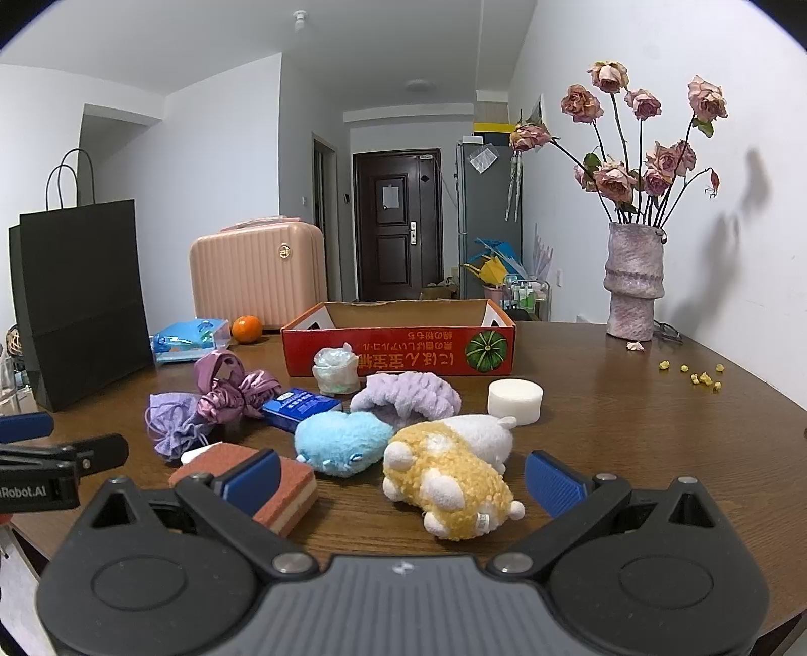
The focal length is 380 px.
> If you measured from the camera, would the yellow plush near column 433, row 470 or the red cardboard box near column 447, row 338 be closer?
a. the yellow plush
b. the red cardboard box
a.
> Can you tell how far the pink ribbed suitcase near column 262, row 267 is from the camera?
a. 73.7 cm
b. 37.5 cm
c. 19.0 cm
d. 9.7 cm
a.
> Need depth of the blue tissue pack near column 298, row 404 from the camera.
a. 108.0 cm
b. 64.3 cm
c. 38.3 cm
c.
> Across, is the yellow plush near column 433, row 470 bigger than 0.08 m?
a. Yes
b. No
b.
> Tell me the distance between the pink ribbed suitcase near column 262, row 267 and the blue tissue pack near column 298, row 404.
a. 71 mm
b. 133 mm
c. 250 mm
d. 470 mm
d.
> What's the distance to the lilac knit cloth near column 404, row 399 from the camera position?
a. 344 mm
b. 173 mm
a.
